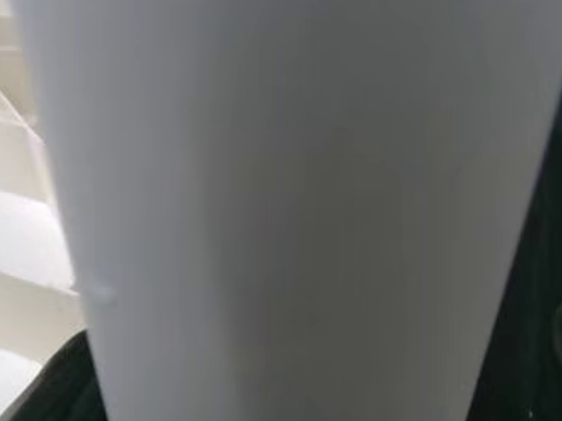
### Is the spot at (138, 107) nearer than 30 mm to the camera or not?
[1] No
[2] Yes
1

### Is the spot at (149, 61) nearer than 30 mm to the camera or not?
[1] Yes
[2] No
2

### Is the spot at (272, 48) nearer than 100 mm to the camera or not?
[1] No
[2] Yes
2

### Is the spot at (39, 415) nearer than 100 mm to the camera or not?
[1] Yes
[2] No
1

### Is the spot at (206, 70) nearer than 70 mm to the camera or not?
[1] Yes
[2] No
1

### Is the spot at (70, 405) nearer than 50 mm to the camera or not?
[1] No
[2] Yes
1

